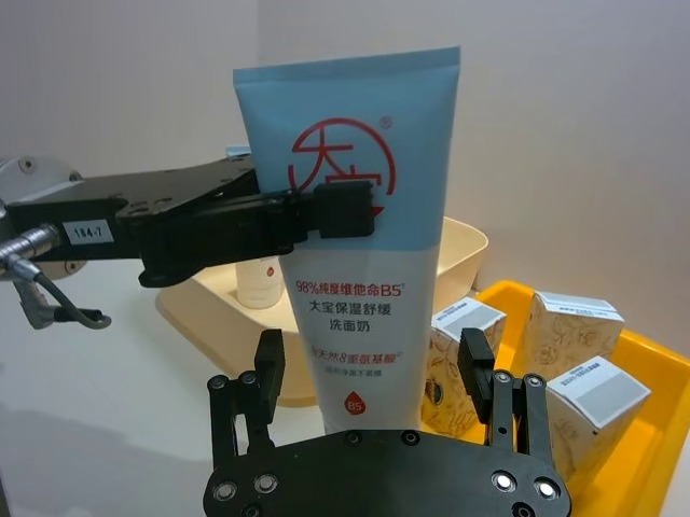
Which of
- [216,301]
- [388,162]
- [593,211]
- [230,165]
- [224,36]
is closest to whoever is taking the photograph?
[388,162]

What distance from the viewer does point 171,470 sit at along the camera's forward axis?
28.8 cm

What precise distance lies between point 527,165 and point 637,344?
221mm

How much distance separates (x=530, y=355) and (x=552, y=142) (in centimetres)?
24.3

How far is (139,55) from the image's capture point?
2.350 feet

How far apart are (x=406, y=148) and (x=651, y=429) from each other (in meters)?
0.38

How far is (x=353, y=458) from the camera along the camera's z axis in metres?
0.12

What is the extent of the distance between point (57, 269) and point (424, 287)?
0.537 feet

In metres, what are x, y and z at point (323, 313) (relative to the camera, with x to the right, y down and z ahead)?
(-0.009, 0.022, 0.167)

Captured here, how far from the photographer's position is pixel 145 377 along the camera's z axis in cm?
36.3

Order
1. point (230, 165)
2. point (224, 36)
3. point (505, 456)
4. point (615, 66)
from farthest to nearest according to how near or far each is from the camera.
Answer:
point (224, 36)
point (615, 66)
point (230, 165)
point (505, 456)

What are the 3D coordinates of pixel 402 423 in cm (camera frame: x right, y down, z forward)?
(2.6, 7.6, 19.5)

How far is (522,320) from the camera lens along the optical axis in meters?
0.43

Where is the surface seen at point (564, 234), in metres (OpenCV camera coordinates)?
(0.243, -0.027, 0.470)

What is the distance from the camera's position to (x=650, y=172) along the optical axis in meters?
0.40

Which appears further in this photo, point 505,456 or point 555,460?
point 555,460

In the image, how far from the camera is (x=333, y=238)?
0.15 metres

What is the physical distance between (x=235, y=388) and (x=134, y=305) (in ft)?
1.20

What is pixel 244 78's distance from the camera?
0.452ft

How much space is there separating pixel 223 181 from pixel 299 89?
0.05 m

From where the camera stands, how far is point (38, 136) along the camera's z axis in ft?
2.43

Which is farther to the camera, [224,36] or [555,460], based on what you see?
[224,36]

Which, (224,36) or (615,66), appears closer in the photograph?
(615,66)
